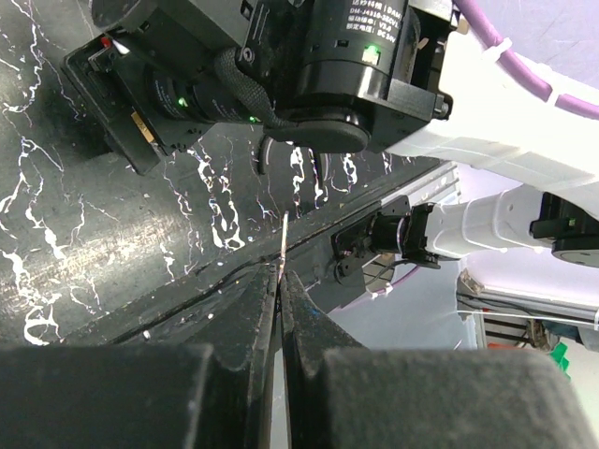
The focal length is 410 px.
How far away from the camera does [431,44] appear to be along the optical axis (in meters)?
0.20

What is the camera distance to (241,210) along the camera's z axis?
0.49 metres

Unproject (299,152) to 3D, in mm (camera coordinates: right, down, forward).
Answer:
(-1, -98, 555)

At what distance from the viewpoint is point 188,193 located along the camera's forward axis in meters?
0.44

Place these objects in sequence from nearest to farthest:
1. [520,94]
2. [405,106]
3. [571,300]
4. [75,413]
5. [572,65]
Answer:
1. [75,413]
2. [405,106]
3. [520,94]
4. [572,65]
5. [571,300]

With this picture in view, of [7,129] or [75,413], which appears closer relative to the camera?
[75,413]

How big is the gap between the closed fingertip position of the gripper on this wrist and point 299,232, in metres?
0.41

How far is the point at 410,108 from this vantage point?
0.19 meters

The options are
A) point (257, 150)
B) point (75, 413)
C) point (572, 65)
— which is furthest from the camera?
point (572, 65)

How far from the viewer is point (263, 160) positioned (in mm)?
510

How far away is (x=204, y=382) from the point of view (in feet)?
0.11

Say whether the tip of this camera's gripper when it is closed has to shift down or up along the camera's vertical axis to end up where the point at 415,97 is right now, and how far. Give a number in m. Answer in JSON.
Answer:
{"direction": "up", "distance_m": 0.079}

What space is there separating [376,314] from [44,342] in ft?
1.64

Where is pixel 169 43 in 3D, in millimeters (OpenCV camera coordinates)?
(-62, -87, 192)

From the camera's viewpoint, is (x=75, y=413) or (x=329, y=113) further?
(x=329, y=113)

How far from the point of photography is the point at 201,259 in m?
0.46

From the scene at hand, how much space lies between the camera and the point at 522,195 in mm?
398

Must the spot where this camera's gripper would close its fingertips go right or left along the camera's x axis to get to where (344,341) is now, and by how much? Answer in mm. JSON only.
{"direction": "right", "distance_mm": 17}

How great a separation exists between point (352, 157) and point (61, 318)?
44.6cm

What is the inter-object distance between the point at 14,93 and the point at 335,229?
1.391 ft

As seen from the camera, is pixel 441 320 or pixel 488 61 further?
pixel 441 320

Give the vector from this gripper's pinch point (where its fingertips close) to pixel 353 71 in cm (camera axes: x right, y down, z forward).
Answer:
(3.3, -8.9, 3.6)

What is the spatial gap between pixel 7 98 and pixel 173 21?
238 mm

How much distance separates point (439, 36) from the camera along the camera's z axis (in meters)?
0.20

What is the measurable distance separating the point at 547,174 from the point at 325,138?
0.13 metres

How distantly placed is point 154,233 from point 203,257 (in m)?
0.07

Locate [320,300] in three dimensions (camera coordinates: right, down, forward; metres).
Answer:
(0.031, 0.112, 0.597)
